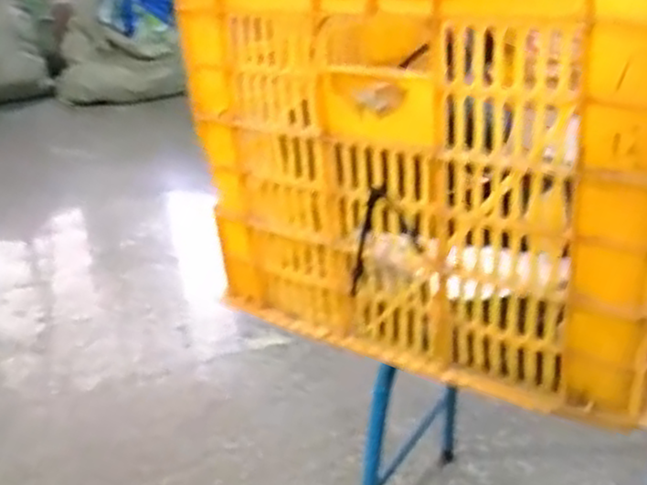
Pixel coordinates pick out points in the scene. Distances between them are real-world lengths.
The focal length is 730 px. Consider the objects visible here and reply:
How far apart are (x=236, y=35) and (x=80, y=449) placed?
104.4 centimetres

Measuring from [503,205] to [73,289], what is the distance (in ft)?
6.569

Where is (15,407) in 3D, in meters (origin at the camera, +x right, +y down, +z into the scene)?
(-0.627, 0.340, 1.547)

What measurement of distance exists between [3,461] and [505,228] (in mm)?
1196

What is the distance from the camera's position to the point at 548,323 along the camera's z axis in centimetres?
48.6

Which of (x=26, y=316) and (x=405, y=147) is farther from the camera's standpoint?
(x=26, y=316)

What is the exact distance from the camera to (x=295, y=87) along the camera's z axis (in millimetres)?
550

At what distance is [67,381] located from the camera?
1.609m

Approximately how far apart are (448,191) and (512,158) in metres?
0.055

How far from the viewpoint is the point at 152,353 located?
1.651m

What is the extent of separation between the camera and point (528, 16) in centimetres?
41.7

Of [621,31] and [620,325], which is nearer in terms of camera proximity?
[621,31]

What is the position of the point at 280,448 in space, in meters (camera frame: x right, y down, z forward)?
(-0.074, 0.372, 1.320)

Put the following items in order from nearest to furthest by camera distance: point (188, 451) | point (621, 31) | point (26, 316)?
point (621, 31), point (188, 451), point (26, 316)

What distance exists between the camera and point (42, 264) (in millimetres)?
2386

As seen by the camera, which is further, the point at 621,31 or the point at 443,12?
the point at 443,12

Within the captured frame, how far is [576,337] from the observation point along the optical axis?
0.476 m

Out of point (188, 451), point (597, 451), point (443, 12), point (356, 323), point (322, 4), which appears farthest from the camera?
point (188, 451)

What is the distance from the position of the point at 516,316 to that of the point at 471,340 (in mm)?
47

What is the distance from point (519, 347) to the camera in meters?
0.505

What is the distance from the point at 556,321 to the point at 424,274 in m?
0.107

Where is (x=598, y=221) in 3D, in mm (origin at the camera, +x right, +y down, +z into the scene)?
(168, -13, 434)

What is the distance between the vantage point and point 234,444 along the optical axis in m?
1.348
